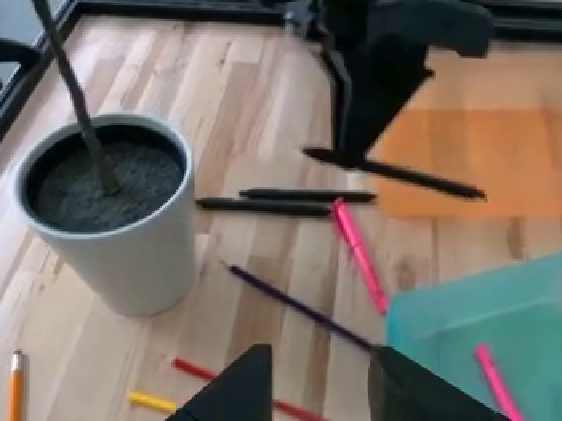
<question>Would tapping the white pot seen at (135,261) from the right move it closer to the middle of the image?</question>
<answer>No.</answer>
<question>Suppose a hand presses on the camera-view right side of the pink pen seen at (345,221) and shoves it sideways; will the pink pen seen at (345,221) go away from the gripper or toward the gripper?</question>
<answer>Toward the gripper.</answer>
